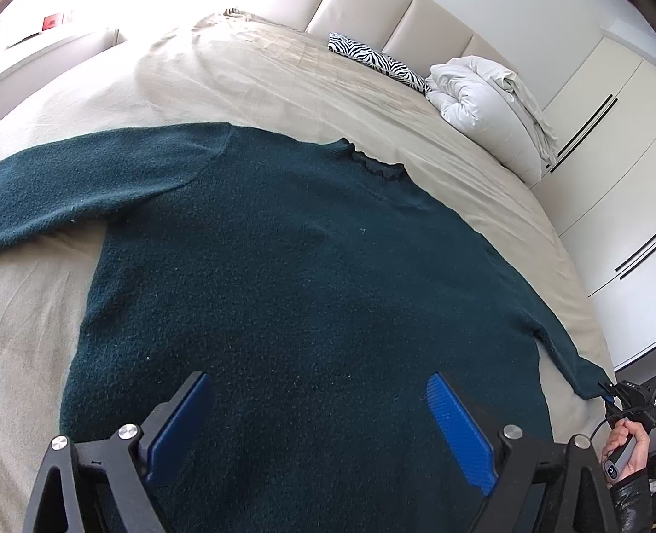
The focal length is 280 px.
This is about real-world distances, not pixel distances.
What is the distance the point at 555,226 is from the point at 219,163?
85.33 inches

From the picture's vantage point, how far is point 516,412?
22.7cm

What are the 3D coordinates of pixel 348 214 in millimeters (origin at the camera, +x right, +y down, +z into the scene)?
(20, -51, 275)

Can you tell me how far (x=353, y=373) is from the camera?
7.03 inches

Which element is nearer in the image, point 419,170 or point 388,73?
point 419,170

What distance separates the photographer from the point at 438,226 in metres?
0.354

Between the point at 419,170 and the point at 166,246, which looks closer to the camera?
the point at 166,246

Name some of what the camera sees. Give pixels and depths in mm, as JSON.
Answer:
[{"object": "dark teal sweater", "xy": [301, 269], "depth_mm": 200}, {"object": "zebra-print pillow", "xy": [377, 59], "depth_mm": 1147}, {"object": "white folded duvet", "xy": [485, 107], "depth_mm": 877}]

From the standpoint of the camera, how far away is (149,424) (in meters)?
0.065

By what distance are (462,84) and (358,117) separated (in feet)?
2.827

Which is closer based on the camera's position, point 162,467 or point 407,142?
point 162,467

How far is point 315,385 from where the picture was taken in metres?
0.162

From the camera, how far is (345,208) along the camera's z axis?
0.280 m

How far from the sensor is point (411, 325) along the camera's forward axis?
226mm

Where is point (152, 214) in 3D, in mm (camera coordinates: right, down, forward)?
(-122, -39, 167)

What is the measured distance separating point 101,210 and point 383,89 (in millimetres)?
1011

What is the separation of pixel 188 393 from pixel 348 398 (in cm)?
11.0

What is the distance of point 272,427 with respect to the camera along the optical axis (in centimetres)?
13.5
